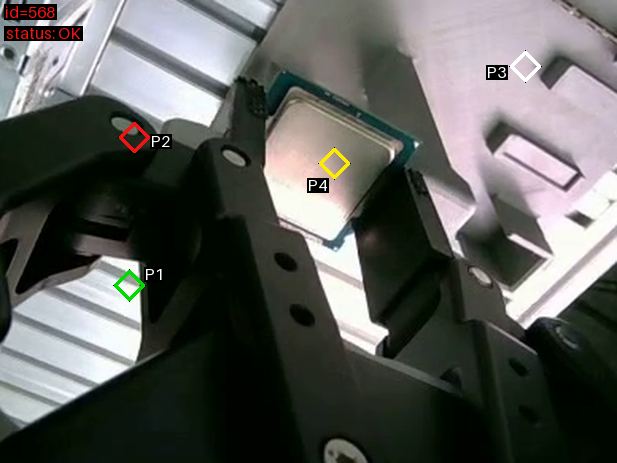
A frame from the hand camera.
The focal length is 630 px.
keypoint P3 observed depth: 0.35m.
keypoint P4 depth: 0.14m.
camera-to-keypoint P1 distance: 0.45m.
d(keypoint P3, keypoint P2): 0.29m.
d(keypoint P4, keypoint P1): 0.34m.
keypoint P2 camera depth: 0.10m.
